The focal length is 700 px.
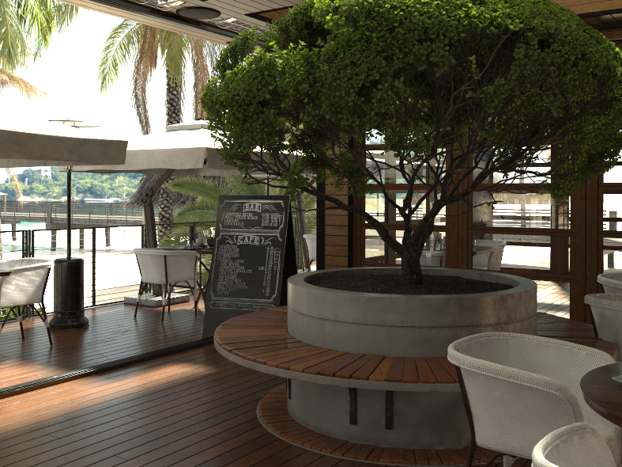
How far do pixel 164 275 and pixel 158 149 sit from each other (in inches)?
55.8

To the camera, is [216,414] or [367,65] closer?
[367,65]

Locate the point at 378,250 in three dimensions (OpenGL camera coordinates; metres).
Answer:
(0.78, -0.19, -8.00)

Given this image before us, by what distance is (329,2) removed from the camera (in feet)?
11.6

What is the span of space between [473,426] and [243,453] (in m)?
1.51

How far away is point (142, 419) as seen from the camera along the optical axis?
14.7 ft

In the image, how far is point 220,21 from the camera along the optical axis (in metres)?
6.28

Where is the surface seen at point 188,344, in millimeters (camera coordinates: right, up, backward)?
(-1118, -1011, -6487)

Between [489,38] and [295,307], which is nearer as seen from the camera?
[489,38]

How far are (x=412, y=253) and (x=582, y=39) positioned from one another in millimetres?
1545

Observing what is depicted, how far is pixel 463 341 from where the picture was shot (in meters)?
3.05

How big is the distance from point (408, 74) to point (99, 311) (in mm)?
6217

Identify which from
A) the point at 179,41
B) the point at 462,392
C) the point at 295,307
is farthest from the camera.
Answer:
the point at 179,41

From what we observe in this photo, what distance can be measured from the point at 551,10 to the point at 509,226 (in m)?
3.87

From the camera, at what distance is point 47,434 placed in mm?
4191

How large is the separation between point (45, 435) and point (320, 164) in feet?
8.79

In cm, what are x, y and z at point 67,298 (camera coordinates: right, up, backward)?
(-251, -66, -732)

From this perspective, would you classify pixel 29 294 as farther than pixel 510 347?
Yes

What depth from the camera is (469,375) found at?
280 centimetres

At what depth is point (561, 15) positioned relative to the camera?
3.52m

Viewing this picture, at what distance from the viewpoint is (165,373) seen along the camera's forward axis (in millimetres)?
5566

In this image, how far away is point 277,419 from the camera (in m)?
4.39

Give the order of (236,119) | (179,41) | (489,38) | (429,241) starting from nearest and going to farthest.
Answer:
(489,38), (236,119), (429,241), (179,41)
